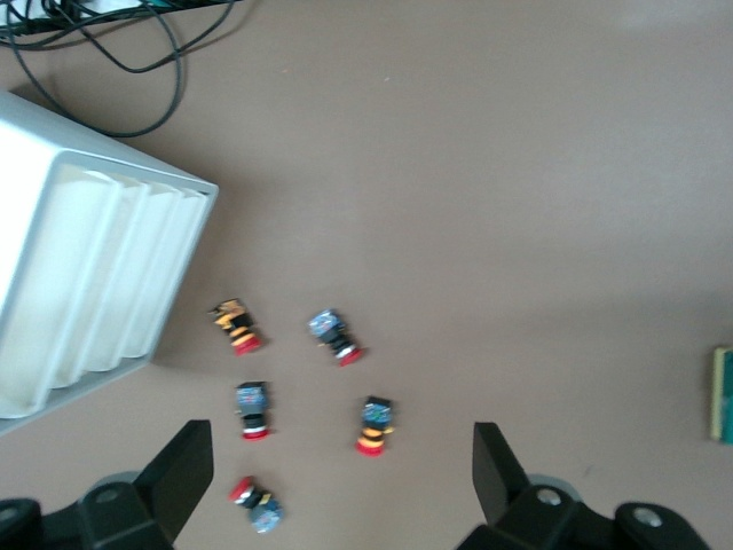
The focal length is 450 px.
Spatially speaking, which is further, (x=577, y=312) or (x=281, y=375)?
(x=281, y=375)

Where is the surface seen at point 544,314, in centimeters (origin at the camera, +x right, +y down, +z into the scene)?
(23.5, 4.7, 59.8)

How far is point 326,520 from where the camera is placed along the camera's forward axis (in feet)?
2.17

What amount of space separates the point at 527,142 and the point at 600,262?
0.610 feet

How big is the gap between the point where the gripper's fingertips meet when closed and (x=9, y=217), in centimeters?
35.1

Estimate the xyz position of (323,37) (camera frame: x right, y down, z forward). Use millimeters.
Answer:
(-62, -324, 589)

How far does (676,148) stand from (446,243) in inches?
12.35

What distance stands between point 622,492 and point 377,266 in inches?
18.21

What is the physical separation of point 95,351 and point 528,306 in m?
0.55

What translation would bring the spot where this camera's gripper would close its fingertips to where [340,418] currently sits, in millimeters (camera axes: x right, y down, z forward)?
(-32, 139, 478)

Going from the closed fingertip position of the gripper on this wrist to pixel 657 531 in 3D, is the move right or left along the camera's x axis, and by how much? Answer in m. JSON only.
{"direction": "right", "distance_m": 0.070}

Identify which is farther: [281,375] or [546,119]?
[281,375]

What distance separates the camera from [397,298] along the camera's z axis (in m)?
0.61

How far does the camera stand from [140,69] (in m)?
0.62

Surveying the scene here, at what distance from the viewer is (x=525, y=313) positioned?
600 millimetres

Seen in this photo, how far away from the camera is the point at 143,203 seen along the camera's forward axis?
485 millimetres

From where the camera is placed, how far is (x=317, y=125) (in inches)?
23.68

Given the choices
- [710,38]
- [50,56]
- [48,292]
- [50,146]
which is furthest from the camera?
[50,56]

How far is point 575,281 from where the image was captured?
23.21 inches

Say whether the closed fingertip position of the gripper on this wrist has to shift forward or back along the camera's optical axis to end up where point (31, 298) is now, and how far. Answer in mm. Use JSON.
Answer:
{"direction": "forward", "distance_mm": 222}

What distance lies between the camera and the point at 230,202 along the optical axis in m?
0.62

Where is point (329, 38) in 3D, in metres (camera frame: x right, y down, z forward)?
(-0.054, -0.322, 0.588)

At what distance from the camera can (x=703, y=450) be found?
0.59m

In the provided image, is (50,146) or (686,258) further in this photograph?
(686,258)

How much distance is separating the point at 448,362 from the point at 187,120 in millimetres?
497

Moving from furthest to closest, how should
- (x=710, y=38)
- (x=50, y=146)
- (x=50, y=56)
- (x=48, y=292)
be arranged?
(x=50, y=56) > (x=710, y=38) > (x=48, y=292) > (x=50, y=146)

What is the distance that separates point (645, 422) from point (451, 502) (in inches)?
11.38
